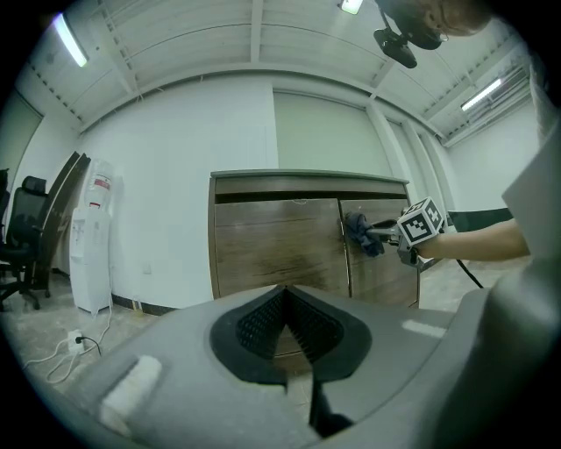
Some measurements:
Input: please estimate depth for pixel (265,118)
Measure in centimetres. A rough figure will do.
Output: 105 cm
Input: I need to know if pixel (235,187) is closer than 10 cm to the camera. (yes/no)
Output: No
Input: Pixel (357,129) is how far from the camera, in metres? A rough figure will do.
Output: 1.45 m
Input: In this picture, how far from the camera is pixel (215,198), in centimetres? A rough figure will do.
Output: 33 cm
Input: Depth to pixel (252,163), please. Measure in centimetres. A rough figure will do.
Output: 95 cm
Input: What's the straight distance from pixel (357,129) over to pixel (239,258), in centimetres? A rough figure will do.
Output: 210 cm
